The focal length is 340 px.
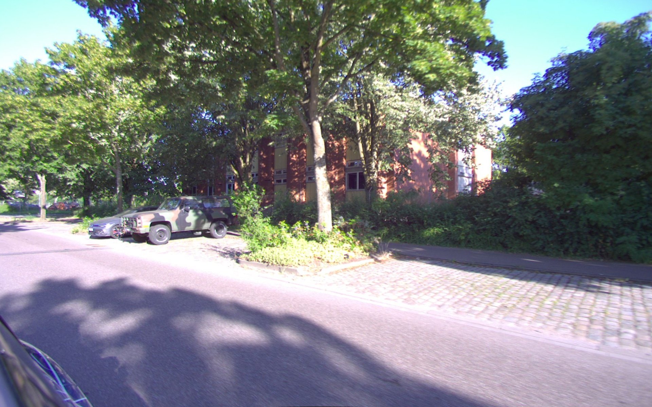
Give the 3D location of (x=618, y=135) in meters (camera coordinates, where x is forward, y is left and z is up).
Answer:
(8.77, -7.71, 1.68)

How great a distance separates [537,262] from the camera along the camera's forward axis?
30.0ft

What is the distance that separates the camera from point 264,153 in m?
34.4

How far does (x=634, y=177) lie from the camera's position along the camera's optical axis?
903 centimetres

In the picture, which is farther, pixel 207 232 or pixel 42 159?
pixel 42 159

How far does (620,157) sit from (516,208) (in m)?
2.81

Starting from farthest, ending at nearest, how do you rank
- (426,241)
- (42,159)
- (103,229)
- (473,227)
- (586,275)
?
(42,159), (103,229), (426,241), (473,227), (586,275)

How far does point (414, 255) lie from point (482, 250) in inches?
99.0

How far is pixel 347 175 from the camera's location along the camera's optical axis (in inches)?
1077

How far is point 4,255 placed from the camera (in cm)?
1086

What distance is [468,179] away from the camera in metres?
30.9

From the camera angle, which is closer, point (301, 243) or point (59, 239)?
point (301, 243)

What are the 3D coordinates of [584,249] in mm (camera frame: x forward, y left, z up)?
(9510, -7402, -1276)

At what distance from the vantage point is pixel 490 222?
11200mm

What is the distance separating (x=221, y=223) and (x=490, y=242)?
36.5 ft

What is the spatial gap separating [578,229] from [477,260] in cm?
290

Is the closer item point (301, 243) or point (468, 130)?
point (301, 243)

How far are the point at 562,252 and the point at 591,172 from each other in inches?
93.7

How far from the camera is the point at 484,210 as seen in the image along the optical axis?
12091 millimetres

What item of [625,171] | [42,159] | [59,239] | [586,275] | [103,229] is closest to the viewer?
[586,275]

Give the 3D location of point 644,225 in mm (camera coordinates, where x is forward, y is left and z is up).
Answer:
(8629, -8234, -563)

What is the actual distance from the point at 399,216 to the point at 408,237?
86 centimetres

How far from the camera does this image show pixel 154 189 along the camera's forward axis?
36.0m
